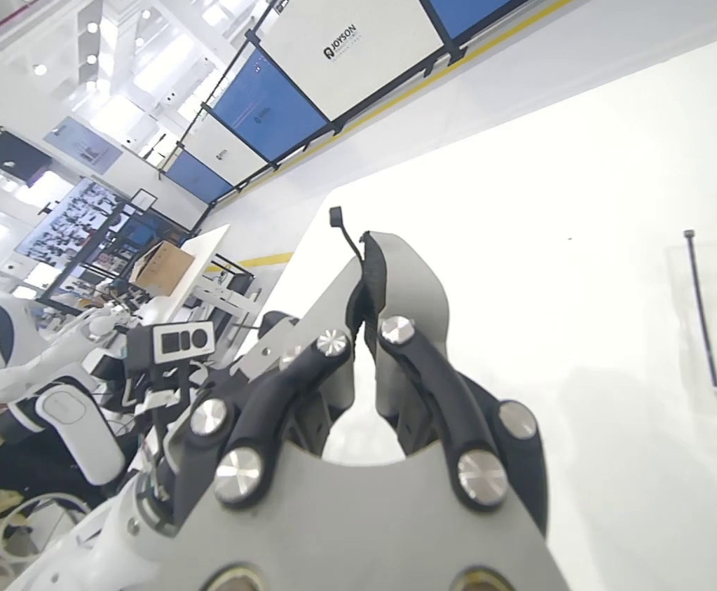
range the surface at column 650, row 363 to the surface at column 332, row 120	10 feet.
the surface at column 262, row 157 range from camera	12 feet.
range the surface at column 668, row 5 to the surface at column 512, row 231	6 feet.
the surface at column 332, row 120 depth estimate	9 feet.
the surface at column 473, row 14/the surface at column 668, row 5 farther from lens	The surface at column 473, row 14.
